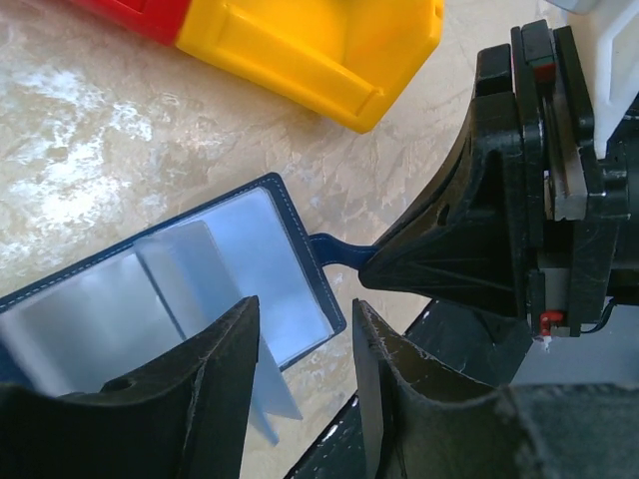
| the surface at column 485, row 424–the surface at column 249, row 210 distance (mm) | 182 |
| Euclidean the surface at column 391, row 287–the surface at column 543, row 99 (mm) | 115 |
| the surface at column 498, row 155 or the surface at column 485, row 424 in front | surface at column 485, row 424 |
| camera-to-surface at column 318, row 365 distance (mm) | 249 |
| nearer to lens (the surface at column 406, row 127 / the surface at column 249, row 210) | surface at column 249, row 210 |
| the surface at column 391, row 287 distance from lens (mm) | 201 |
| the surface at column 543, row 99 z-depth (mm) | 111 |
